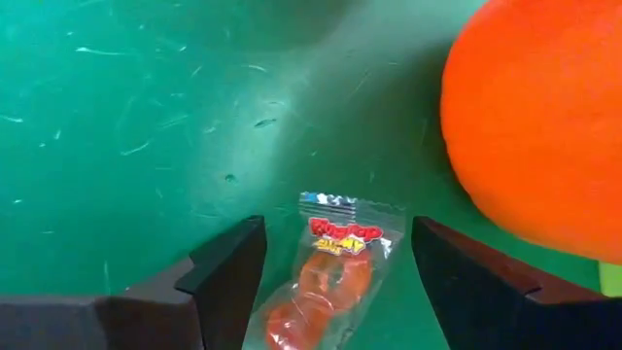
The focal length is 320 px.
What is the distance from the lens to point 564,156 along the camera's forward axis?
87 mm

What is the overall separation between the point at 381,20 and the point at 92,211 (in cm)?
11.6

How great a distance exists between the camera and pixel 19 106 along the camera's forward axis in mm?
79

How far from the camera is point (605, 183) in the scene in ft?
0.264

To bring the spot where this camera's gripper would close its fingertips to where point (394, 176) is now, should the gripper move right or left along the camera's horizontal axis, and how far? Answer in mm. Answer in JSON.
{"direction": "right", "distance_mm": 21}

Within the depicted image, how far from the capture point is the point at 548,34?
0.087m

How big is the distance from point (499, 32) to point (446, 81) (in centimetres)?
2.5

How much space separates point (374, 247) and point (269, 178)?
0.132 feet

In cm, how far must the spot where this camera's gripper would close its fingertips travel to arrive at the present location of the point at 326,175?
2.1

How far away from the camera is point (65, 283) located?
0.082 m

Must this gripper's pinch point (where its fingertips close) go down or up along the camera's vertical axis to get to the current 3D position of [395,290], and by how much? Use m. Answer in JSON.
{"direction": "down", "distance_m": 0.024}

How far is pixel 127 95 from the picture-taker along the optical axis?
0.288ft

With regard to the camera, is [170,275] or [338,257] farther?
[338,257]

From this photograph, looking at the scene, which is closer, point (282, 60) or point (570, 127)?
point (570, 127)

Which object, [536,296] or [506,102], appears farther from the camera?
[506,102]

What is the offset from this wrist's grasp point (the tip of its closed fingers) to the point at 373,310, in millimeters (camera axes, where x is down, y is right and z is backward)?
(30, 13, -8)

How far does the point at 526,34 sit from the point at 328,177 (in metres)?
0.075

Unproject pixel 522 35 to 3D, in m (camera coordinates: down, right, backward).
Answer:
(-0.043, 0.064, -0.095)

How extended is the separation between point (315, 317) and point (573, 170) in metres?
0.084

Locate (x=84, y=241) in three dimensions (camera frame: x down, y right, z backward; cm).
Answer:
(1.7, -6.1, -8.3)

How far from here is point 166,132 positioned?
9.1 centimetres

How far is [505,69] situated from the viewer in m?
0.099

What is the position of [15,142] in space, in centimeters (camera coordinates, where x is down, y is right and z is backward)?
(-0.9, -7.5, -7.8)

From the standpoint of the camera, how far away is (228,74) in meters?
0.098

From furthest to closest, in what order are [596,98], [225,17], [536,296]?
1. [225,17]
2. [596,98]
3. [536,296]

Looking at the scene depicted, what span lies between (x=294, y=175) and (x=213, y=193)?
27 millimetres

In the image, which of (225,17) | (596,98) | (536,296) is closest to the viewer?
(536,296)
